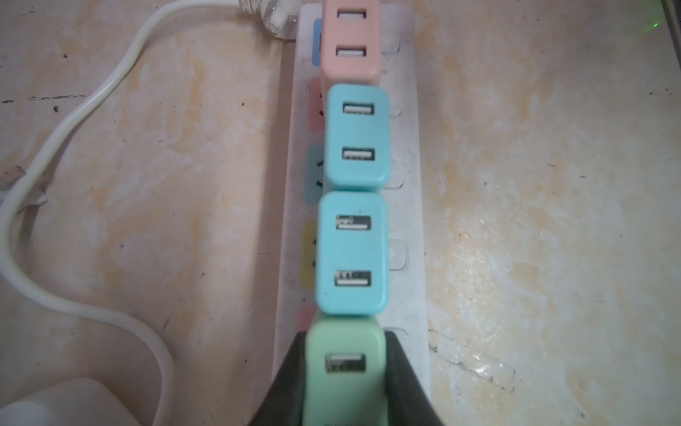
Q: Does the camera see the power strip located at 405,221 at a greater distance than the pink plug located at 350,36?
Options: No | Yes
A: Yes
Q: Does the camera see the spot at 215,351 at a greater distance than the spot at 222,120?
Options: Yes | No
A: No
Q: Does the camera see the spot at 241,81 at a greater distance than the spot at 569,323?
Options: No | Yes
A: Yes
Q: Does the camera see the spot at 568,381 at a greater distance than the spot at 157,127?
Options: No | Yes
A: No
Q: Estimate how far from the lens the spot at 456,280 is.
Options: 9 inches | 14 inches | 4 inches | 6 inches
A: 6 inches
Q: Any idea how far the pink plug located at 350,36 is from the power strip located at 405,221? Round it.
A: 3 inches
